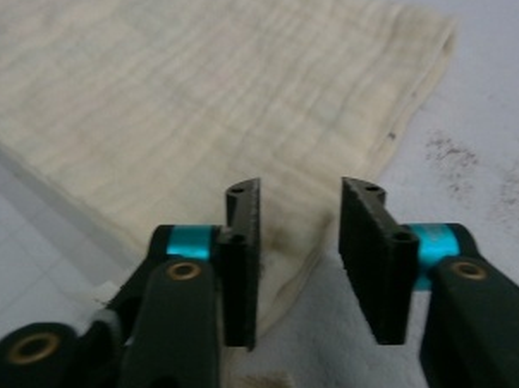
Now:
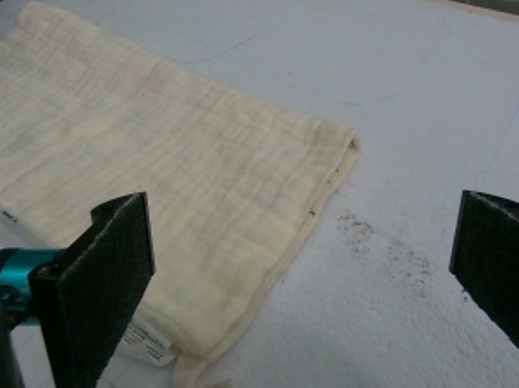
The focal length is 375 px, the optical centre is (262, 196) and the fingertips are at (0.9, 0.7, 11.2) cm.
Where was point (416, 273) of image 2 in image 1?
out of view
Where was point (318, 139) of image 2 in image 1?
[399, 32]
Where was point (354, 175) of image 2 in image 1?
[446, 85]
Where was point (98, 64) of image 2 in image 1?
out of view
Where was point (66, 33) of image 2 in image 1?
out of view
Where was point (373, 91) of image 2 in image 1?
out of view
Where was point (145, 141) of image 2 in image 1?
[156, 33]
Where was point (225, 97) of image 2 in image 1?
out of view
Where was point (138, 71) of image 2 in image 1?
out of view
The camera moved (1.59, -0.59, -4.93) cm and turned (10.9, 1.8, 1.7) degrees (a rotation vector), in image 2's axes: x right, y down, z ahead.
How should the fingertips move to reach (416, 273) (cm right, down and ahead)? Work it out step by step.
Match in image 1: out of view, so can't triangulate
Depth by eye ≈ 16.1 cm
Right of the camera = (x - centre x) · depth / focal length = (416 - 262) · 16.1 / 375 = 6.6 cm
Down from the camera = (y - centre y) · depth / focal length = (273 - 196) · 16.1 / 375 = 3.3 cm
Offset = (right, down, depth) - fingertips = (6.6, 3.3, 16.1) - (0.9, 0.7, 11.2) = (5.7, 2.6, 4.9) cm
If I closed now, would that point be between the fingertips? no
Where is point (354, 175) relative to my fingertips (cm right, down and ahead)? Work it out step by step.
Match in image 1: (446, 85)
Lens distortion: small
With the camera's turn undone = (446, 85) rotated by (-10.9, -1.8, -1.7) degrees = (423, 155)
Disparity in x = 423 - 354 = 69 px
Pixels from centre = 423 - 262 = 161 px
Depth = (focal length · move right - pixels from centre · move ahead) / disparity = (375 · 1.59 - 161 · (-4.93)) / 69 = (596.25 - (-793.73)) / 69 = 1389.98 / 69 = 20.1 cm
Right of the camera = (x - centre x) · depth / focal length = (354 - 262) · 20.1 / 375 = 4.9 cm
Down from the camera = (y - centre y) · depth / focal length = (175 - 196) · 20.1 / 375 = -1.1 cm
Offset = (right, down, depth) - fingertips = (4.9, -1.1, 20.1) - (0.9, 0.7, 11.2) = (4.0, -1.8, 8.9) cm
If I closed now, would that point be between the fingertips? no
